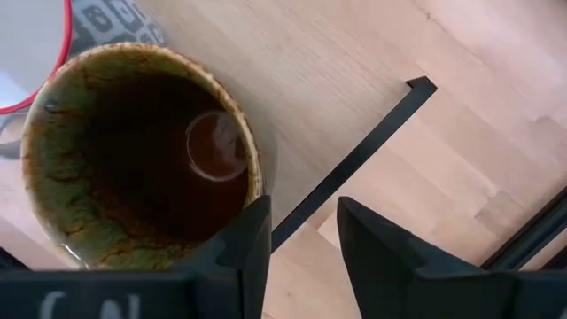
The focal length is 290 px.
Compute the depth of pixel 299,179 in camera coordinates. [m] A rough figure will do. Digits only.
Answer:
0.22
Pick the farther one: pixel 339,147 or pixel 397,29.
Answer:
pixel 397,29
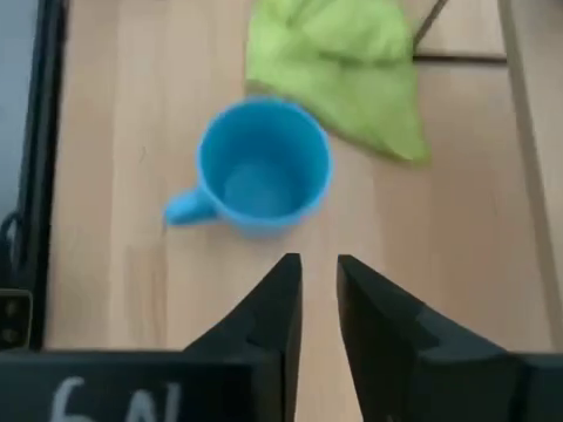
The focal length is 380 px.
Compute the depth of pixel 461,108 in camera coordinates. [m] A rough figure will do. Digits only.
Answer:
0.38
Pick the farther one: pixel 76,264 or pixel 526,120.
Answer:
pixel 76,264
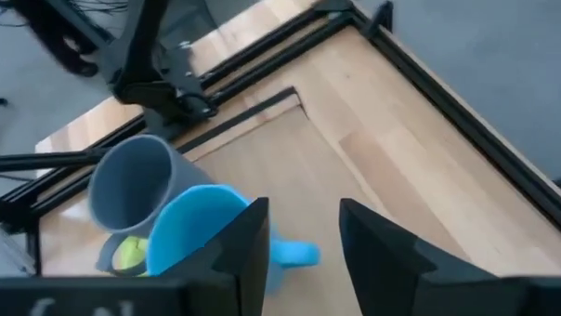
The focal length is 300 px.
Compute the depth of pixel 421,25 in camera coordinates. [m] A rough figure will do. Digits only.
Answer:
1.58
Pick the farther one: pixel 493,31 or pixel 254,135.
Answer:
pixel 493,31
